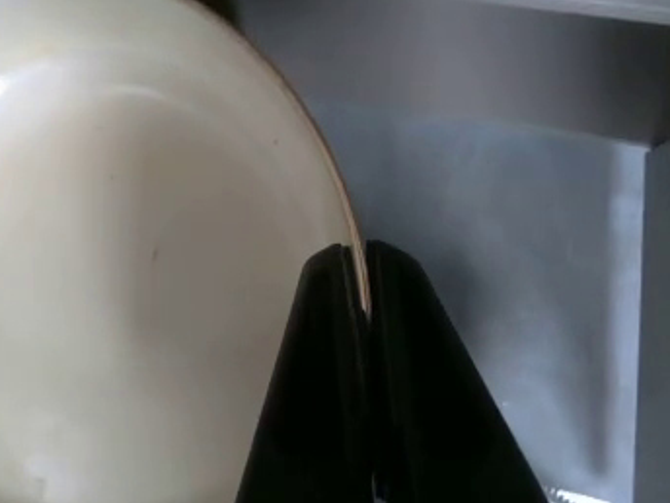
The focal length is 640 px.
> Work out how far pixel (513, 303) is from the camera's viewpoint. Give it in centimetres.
74.9 cm.
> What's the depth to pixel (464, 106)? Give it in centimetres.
66.2 cm.
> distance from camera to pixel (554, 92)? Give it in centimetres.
63.2 cm.
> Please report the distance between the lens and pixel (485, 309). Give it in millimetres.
755 mm.
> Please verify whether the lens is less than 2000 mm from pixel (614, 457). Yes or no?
Yes.
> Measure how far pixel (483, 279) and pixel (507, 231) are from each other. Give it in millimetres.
63 mm.
